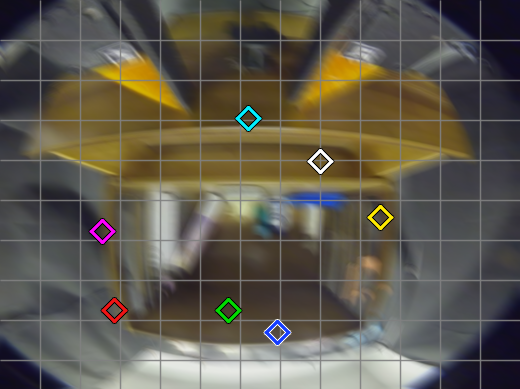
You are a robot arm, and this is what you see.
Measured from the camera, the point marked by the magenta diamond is 784 millimeters away.
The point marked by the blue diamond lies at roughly 366 millimeters from the camera.
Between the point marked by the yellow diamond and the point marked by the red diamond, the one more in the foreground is the point marked by the yellow diamond.
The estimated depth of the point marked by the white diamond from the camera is 426 millimeters.
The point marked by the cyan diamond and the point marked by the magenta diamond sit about 1046 millimeters from each other.
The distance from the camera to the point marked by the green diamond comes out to 476 millimeters.
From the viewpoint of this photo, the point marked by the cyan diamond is 137 millimeters away.
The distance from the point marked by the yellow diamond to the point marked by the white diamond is 191 millimeters.
